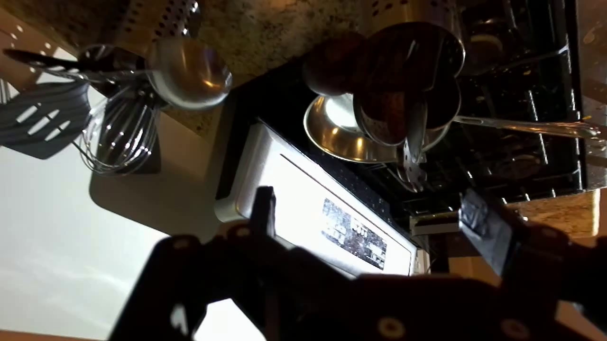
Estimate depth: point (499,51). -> Estimated at 0.565 m.
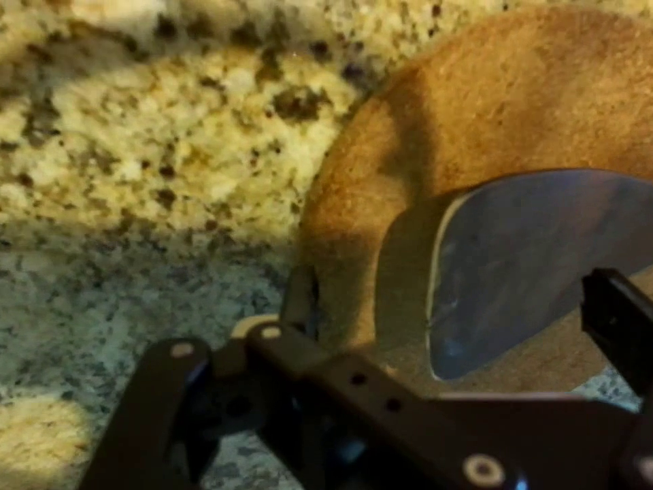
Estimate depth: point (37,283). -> Estimated at 0.164 m.
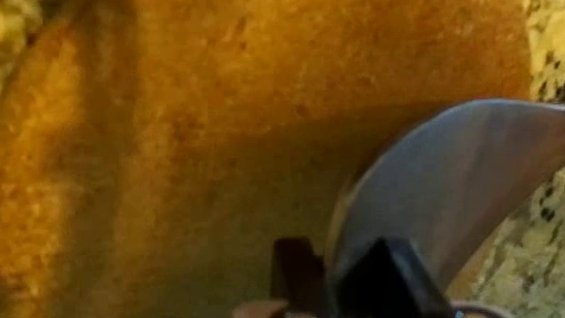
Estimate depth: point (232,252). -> Estimated at 0.186 m.
